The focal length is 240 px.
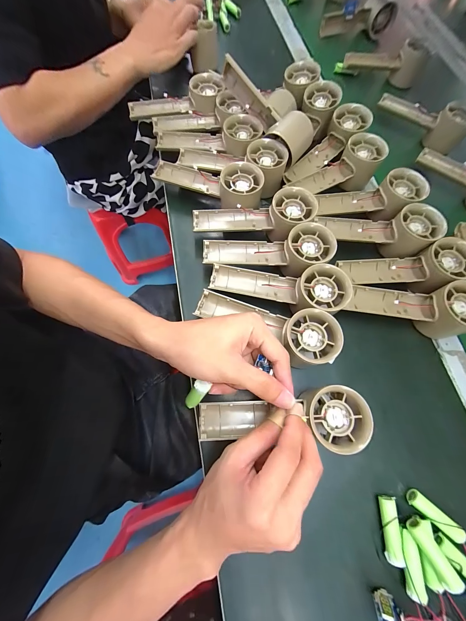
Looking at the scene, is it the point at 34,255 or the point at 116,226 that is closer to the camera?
the point at 34,255

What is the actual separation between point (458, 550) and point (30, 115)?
73.2cm

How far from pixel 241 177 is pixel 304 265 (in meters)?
0.155

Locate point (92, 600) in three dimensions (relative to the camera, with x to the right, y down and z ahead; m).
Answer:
(-0.119, 0.247, 0.203)

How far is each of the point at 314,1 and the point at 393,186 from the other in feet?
2.068

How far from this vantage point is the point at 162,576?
0.189 m

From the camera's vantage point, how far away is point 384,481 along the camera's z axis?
248mm

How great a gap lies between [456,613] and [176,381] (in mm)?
429

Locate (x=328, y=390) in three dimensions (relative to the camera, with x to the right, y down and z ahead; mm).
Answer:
(91, 76, 225)

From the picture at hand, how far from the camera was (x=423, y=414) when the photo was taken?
275mm

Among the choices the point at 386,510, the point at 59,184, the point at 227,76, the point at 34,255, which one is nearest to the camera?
the point at 386,510

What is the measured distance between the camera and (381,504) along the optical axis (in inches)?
9.13

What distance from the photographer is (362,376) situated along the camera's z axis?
0.293 m

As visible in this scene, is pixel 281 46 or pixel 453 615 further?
pixel 281 46

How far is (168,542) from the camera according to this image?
196 mm

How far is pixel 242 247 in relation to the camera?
30.9 centimetres

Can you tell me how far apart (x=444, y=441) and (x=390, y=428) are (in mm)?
58

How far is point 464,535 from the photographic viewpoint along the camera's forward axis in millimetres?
222

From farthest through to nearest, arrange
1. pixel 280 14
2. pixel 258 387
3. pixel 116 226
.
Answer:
pixel 116 226 → pixel 280 14 → pixel 258 387

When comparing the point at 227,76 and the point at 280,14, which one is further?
the point at 280,14

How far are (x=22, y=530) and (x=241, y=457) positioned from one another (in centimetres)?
20.7

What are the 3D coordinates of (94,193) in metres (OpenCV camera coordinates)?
(-0.365, -0.308, 0.627)

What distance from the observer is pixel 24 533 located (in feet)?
0.687
